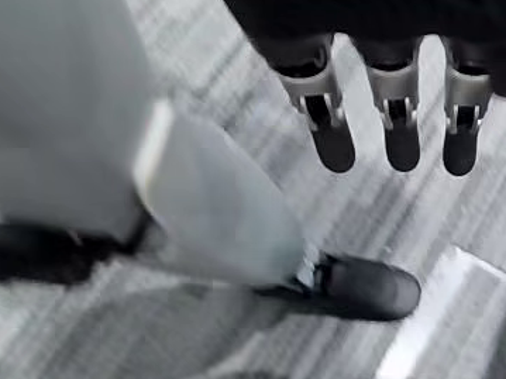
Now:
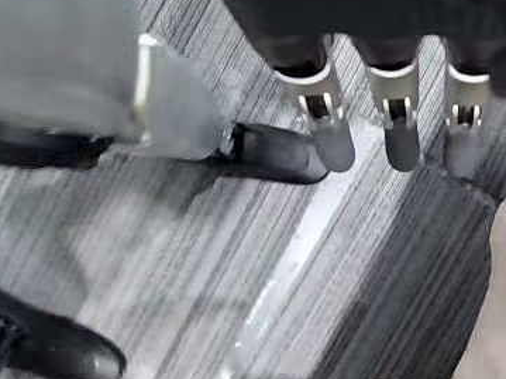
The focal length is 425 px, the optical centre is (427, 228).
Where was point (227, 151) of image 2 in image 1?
[309, 282]
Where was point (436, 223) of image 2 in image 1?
out of view
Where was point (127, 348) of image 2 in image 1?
out of view
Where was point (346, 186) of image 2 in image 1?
[435, 321]
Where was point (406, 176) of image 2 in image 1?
[502, 307]
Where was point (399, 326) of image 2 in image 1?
out of view
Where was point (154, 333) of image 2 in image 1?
out of view
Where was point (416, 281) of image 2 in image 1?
out of view
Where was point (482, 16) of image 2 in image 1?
on the gripper
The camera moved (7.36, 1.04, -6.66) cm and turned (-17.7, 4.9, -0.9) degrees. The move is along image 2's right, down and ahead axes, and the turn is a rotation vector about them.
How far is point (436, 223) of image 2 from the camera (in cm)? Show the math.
Same point in image 1: out of view, so can't triangulate
Estimated depth ≈ 61.1 cm
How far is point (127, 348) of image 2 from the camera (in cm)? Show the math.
Same point in image 1: out of view, so can't triangulate
Estimated depth ≈ 54.3 cm
